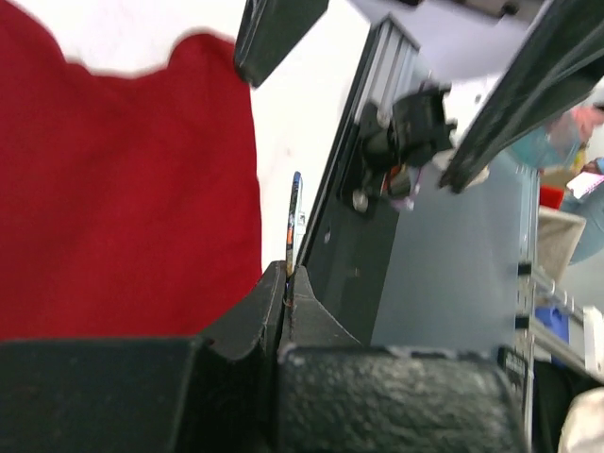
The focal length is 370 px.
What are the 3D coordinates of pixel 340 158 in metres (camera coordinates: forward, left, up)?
(0.536, -0.058, 0.105)

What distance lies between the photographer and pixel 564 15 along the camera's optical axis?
0.318 ft

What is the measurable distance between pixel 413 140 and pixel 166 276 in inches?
12.77

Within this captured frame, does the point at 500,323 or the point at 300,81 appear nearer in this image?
the point at 300,81

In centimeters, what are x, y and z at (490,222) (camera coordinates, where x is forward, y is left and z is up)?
(76.3, -39.3, 1.8)

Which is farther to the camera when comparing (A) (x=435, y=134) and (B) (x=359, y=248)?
(B) (x=359, y=248)

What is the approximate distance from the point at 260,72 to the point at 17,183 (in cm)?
27.6

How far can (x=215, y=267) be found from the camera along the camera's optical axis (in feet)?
1.29

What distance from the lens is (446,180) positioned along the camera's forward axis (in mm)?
118

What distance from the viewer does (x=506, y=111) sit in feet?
0.35

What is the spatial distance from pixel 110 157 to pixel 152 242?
90mm

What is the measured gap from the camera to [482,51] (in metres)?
0.68

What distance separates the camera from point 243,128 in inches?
17.53

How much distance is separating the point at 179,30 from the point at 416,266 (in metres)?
0.47

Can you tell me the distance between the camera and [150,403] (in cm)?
3.0

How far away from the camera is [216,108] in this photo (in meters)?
0.43
